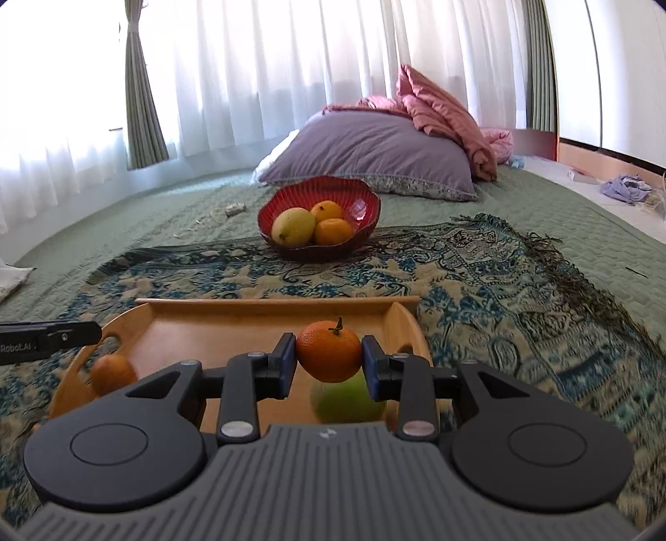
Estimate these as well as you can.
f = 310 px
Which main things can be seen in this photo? Gripper, fruits, wooden tray, red bowl, patterned cloth, pillow, pink bedding, curtains
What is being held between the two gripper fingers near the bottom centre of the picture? It is an orange citrus fruit with a small stem on top.
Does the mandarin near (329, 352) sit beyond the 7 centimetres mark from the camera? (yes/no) Yes
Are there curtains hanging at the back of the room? Yes, there are.
